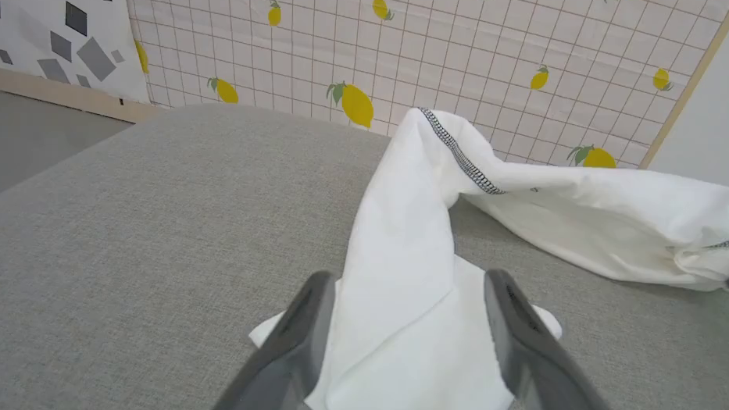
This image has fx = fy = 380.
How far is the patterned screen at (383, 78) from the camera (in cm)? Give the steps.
Actual span ≈ 129.3 cm
Endpoints: (148, 78), (698, 78)
Span in pixels = 698 - 148 = 550 px
Depth = focal length * actual span / span in pixels = 380 * 129.3 / 550 = 89.3 cm
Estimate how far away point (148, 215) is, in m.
0.276
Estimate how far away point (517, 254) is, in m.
0.303
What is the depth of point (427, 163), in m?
0.283
